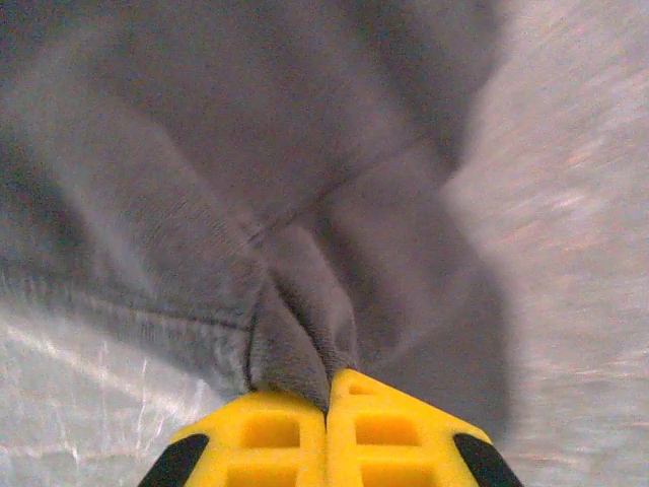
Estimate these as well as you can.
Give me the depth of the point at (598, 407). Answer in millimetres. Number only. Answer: 212
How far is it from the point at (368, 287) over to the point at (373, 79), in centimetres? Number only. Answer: 10.5
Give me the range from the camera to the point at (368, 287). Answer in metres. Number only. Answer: 0.192
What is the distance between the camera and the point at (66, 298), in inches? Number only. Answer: 7.0
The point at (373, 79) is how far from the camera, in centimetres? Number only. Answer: 20.0
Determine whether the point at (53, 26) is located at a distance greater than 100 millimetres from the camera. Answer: yes
